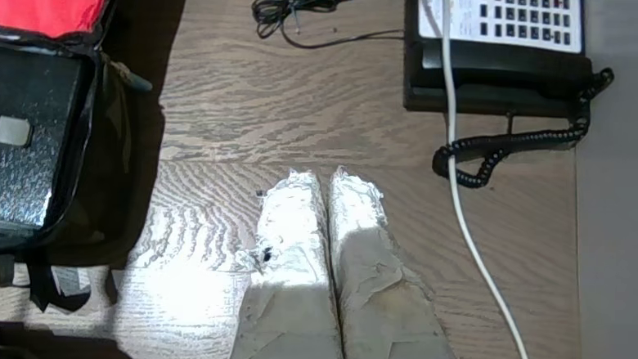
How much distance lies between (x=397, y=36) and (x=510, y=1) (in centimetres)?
13.7

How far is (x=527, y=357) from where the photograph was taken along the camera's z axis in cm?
63.2

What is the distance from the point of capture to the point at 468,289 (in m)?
0.641

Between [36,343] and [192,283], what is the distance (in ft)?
0.652

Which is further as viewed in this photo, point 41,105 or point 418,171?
point 418,171

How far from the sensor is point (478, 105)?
664mm

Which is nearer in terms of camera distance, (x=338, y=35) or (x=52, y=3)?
(x=52, y=3)

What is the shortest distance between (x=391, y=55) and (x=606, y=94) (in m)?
0.250

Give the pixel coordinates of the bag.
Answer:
(111, 146)

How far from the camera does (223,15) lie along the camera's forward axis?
69.1 cm

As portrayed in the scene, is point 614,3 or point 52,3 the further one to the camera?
point 614,3

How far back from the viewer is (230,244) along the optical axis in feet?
2.071

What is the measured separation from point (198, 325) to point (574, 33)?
22.62 inches

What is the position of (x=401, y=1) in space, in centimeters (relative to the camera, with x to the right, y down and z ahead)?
(10.4, -22.8, 71.3)

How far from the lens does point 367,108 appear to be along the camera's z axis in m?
0.681

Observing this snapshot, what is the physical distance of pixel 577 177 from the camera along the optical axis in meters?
0.679

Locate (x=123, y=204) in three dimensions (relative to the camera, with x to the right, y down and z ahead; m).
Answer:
(-0.228, 0.029, 0.600)

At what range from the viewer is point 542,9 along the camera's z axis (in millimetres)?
677
